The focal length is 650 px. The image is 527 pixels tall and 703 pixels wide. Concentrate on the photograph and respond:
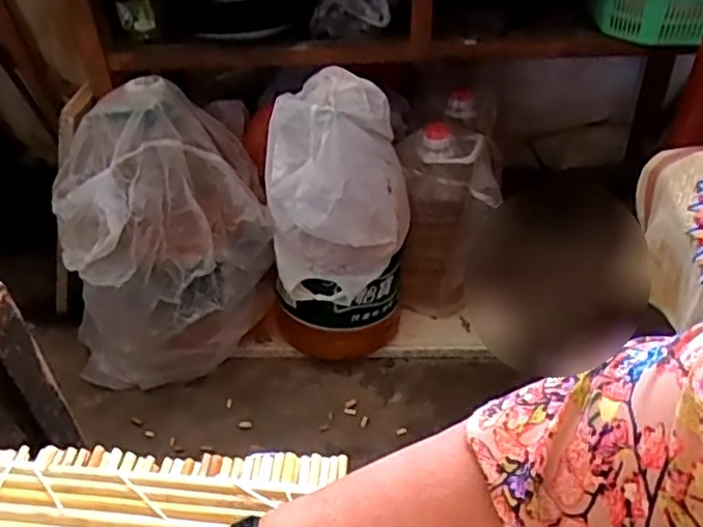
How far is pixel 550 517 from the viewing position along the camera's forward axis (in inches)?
10.18

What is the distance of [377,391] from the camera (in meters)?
1.129

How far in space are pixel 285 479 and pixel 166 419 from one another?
2.410ft

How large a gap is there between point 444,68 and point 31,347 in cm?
79.0

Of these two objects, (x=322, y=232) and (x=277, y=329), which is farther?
(x=277, y=329)

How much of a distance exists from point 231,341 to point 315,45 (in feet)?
1.653

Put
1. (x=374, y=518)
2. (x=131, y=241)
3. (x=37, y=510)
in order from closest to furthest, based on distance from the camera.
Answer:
(x=374, y=518)
(x=37, y=510)
(x=131, y=241)

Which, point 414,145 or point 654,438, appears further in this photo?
point 414,145

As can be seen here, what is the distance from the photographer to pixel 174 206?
0.959m

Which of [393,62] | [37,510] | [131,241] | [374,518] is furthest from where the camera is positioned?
[393,62]

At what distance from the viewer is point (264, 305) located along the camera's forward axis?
114.1 centimetres

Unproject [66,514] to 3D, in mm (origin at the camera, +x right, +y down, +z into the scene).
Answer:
(-169, 149, 384)

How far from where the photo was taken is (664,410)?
0.759 ft

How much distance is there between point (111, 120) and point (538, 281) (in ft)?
2.637

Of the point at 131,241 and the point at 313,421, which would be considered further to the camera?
the point at 313,421

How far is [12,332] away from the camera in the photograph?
606mm

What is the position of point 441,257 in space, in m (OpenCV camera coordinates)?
(0.168, -0.011, 1.212)

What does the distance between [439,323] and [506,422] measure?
0.945 m

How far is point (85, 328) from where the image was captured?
1139mm

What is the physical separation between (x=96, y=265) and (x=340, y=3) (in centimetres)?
54.4

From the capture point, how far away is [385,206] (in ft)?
3.201

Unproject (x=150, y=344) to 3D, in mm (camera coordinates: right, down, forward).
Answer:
(-329, 133, 1060)

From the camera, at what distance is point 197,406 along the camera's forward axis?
3.613ft
